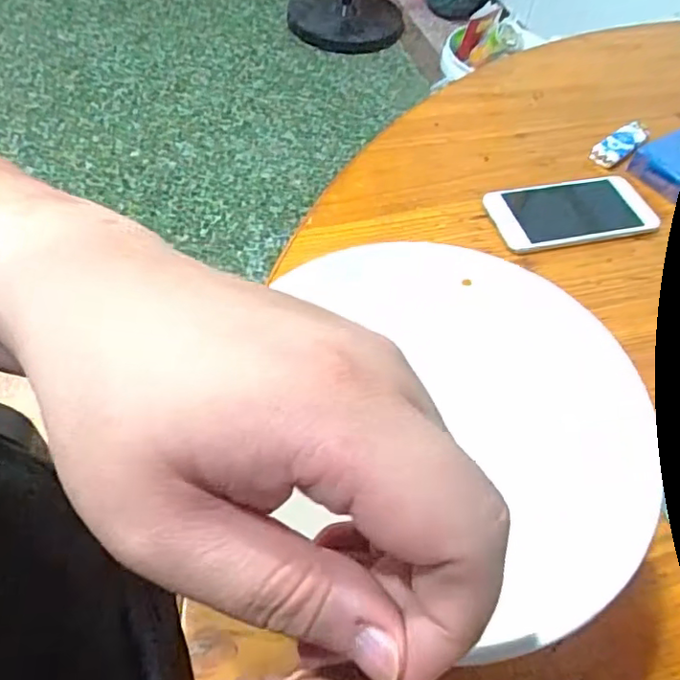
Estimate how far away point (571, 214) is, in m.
0.47
